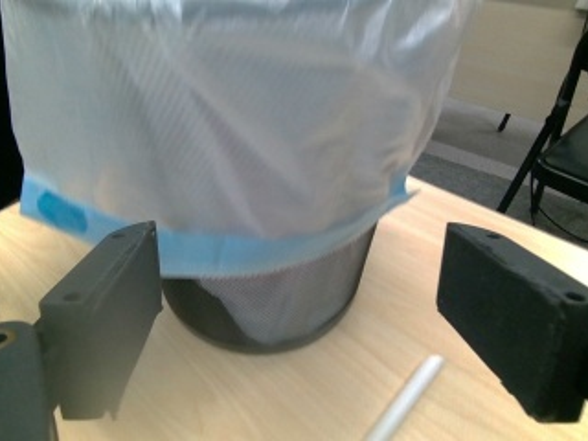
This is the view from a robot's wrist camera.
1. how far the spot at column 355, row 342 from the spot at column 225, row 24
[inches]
About 10.8 in, straight-line.
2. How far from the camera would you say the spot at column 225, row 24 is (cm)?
I'd say 12.8 cm.
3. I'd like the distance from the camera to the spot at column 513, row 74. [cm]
Somewhere near 138.1 cm.
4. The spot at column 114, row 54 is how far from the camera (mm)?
I'd say 139 mm.
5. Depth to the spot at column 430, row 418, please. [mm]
Depth: 293 mm.
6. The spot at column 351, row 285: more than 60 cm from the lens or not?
No.
